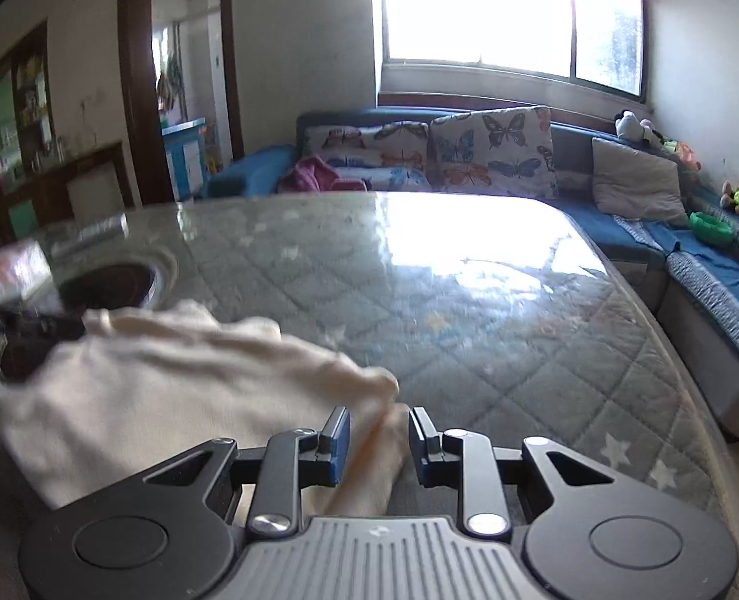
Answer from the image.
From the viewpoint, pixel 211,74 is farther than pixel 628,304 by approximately 3.2 metres.
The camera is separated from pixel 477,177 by 1.6 metres.
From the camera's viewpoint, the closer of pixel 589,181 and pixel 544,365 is pixel 544,365.
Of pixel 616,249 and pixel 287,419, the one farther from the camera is pixel 616,249.
